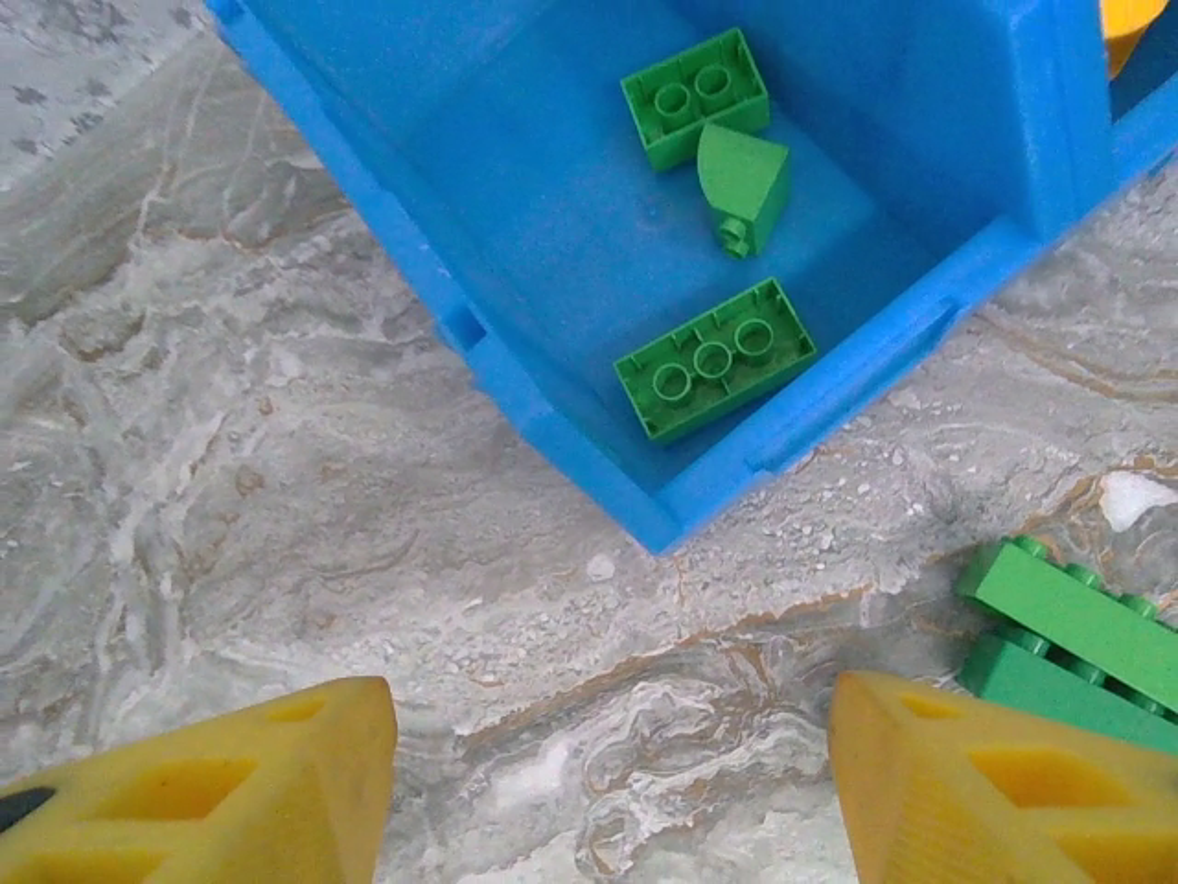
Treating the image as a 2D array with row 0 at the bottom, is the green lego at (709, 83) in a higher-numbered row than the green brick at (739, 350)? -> yes
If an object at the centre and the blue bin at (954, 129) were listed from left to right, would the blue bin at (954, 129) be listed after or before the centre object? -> after
